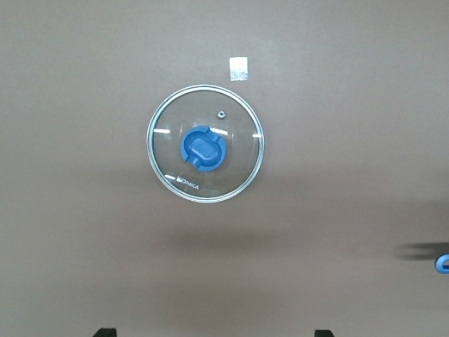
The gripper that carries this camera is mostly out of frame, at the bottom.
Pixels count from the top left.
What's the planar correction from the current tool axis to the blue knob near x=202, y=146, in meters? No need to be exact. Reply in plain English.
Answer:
To center the blue knob near x=202, y=146 on the tool axis, the gripper moves 0.04 meters to the left and 0.12 meters up.
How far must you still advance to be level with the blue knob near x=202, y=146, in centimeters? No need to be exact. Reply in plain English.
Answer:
In the pointing direction, the distance still to close between the jaws and the blue knob near x=202, y=146 is 30 centimeters.
